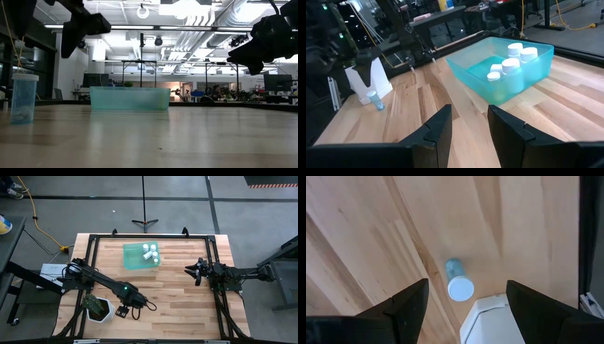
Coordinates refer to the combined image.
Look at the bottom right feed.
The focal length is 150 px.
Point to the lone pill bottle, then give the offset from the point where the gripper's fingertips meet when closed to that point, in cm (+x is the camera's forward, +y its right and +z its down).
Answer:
(457, 279), offset (4.6, -0.9, 0.0)

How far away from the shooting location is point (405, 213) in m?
0.18

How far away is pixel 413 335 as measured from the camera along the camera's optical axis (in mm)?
83

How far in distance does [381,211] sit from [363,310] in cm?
14.3

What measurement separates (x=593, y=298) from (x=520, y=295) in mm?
296

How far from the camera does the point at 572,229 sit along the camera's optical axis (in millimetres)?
226

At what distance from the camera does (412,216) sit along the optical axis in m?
0.18

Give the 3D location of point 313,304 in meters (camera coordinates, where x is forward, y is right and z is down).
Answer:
(0.201, -0.191, 0.057)

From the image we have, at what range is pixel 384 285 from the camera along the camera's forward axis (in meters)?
0.21

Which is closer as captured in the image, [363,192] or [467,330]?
[363,192]

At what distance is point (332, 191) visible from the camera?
0.16 meters

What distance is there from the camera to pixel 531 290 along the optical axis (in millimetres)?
89

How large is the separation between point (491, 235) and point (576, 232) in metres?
0.14

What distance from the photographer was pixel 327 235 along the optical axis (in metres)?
0.17

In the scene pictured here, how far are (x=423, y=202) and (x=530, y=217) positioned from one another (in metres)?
0.15

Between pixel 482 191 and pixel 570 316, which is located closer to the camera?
pixel 570 316

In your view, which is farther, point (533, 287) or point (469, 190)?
point (533, 287)

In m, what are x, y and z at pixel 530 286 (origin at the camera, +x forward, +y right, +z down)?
(0.253, 0.125, 0.042)

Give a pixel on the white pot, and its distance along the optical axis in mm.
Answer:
(492, 320), 208 mm
